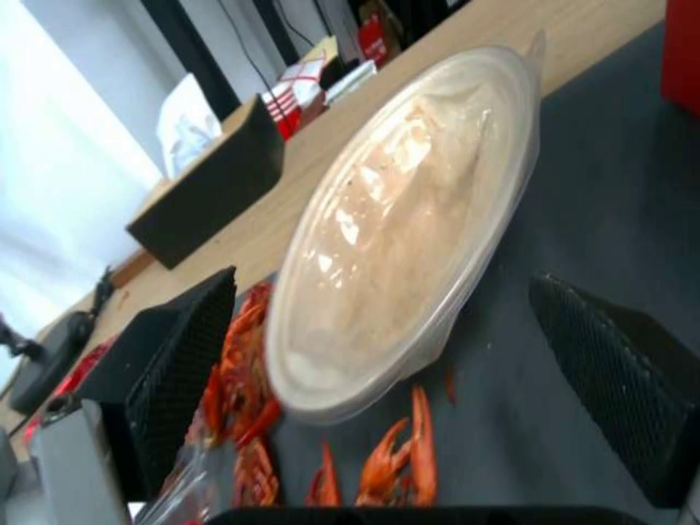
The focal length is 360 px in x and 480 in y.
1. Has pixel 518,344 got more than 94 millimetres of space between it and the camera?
yes
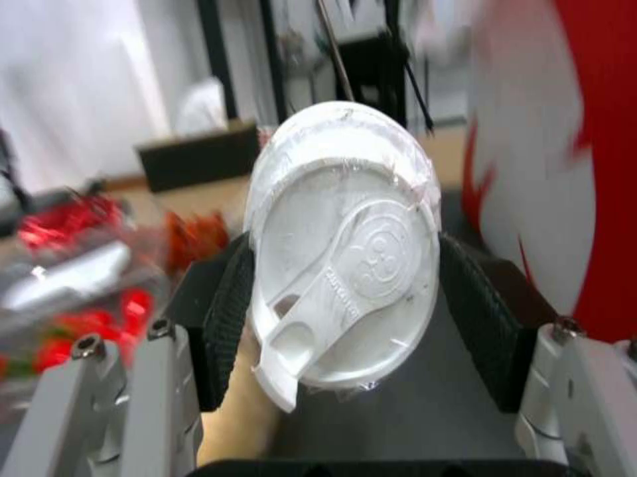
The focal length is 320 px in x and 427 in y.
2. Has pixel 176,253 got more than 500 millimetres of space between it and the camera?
no
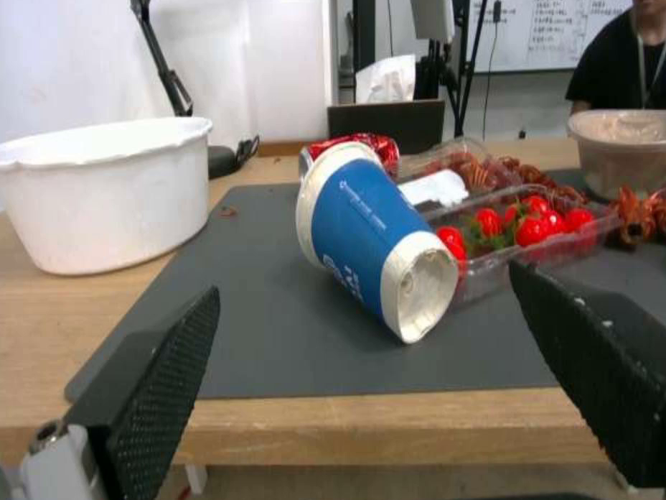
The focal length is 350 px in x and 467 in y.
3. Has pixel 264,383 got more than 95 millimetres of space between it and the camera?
yes
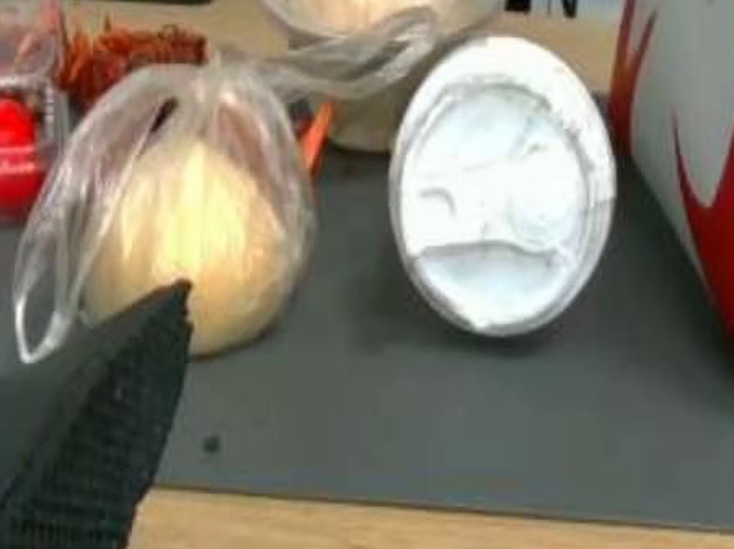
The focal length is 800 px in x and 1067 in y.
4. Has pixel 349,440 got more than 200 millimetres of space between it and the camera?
yes
